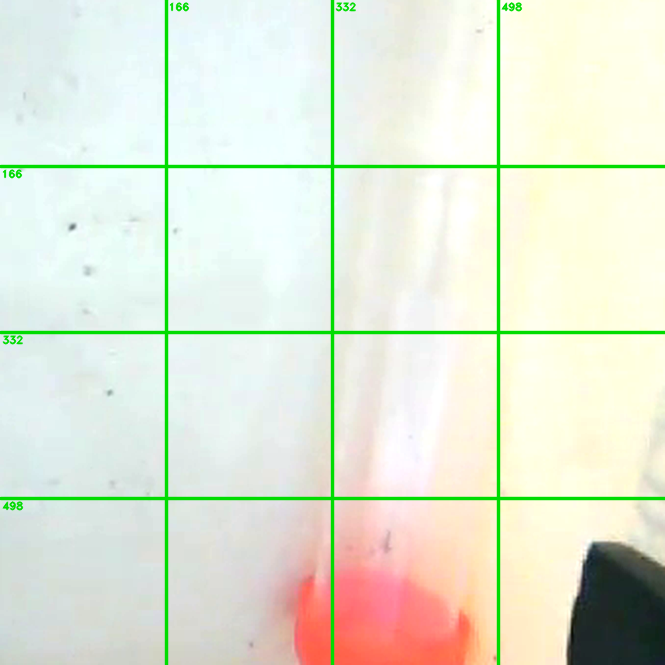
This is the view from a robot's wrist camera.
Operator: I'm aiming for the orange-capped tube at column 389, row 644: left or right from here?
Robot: right
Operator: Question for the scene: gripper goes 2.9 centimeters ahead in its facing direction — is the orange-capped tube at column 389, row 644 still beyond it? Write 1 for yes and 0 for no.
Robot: 1
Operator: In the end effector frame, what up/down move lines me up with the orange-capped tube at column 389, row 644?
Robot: down 4.7 centimeters
